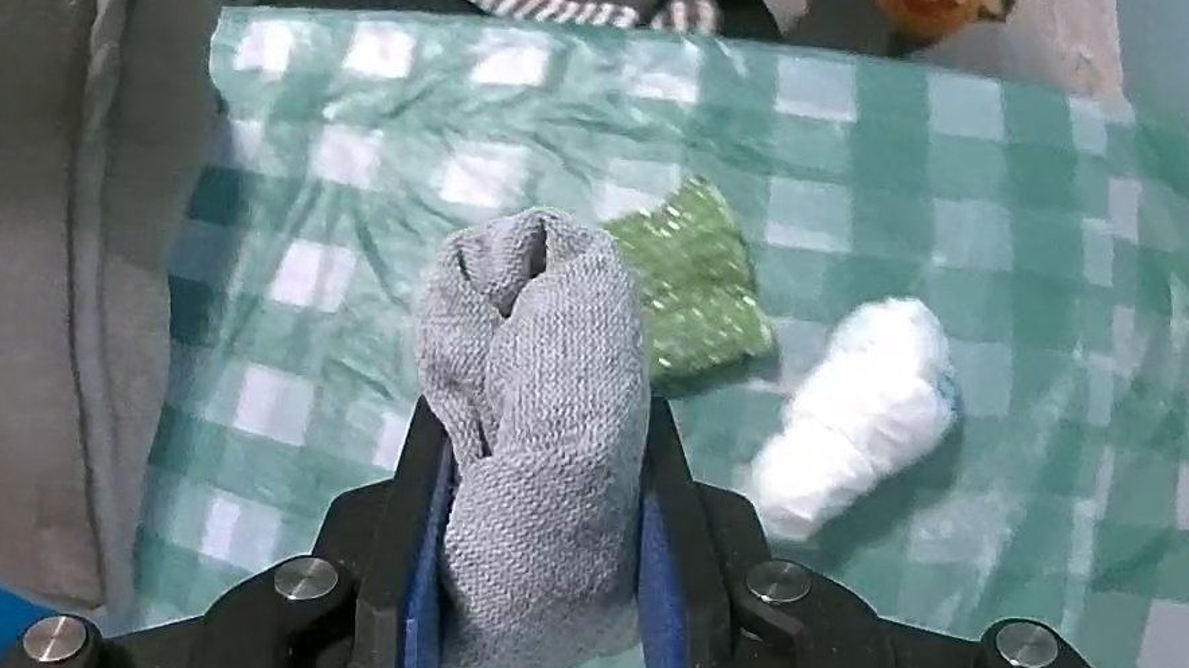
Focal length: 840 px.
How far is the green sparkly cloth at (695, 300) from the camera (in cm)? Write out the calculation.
Physical size ≈ 7.3 cm
Opposite edges: (662, 201), (720, 374)
Size in pixels = √((720 − 662)² + (374 − 201)²) = 182 px
Distance from the camera = focal length × physical size ÷ size in pixels = 840 × 7.3 ÷ 182 = 33.7 cm
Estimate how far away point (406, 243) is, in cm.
36.0
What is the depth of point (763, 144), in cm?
34.7
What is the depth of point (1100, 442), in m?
0.27
